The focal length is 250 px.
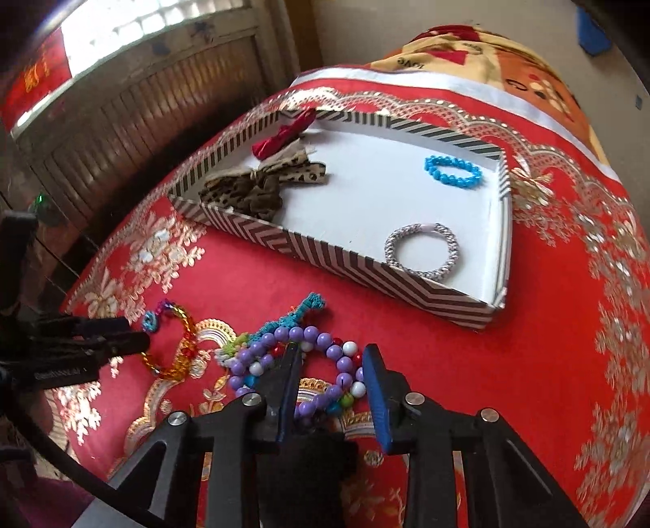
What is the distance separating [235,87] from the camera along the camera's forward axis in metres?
0.467

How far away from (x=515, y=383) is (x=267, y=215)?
231mm

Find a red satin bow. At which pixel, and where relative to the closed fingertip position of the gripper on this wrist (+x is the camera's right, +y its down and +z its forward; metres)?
[280, 136], offset (-0.061, -0.236, 0.152)

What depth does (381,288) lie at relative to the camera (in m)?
0.163

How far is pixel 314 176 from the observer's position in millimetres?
240

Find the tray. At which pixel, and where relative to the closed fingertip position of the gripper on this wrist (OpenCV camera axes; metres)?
[337,260], offset (0.006, -0.055, 0.032)

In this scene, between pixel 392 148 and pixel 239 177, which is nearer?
pixel 239 177

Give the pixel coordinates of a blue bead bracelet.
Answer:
(453, 171)

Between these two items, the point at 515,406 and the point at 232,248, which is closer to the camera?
the point at 515,406

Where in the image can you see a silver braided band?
(423, 249)

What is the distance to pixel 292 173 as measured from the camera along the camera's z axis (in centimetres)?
24.0

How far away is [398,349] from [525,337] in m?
0.101

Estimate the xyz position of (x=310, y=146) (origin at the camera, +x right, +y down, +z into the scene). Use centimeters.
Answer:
(-2.2, -18.7, 29.3)

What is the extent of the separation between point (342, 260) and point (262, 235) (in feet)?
0.232

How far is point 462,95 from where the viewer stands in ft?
0.883

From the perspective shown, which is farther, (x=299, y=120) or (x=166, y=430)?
(x=299, y=120)

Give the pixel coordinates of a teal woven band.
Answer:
[295, 314]

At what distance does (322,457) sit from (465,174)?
0.963ft

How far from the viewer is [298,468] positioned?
0.302 feet

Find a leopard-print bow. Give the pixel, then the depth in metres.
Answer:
[260,182], 0.233 metres

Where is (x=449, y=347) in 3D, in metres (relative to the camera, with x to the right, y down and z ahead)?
(0.080, 0.039, 0.147)

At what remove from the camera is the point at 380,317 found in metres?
0.165

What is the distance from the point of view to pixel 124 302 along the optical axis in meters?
0.207
